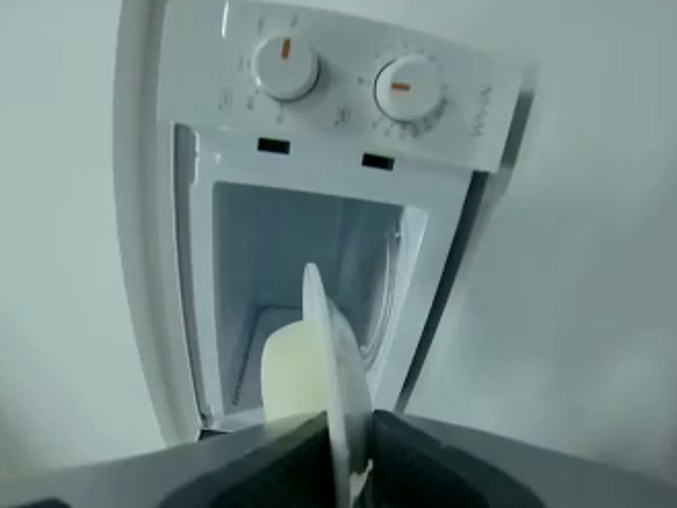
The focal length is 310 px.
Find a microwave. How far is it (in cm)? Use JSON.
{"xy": [315, 153], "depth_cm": 21.7}
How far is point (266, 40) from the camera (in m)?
0.142
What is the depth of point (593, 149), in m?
0.145
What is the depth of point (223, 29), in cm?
14.6
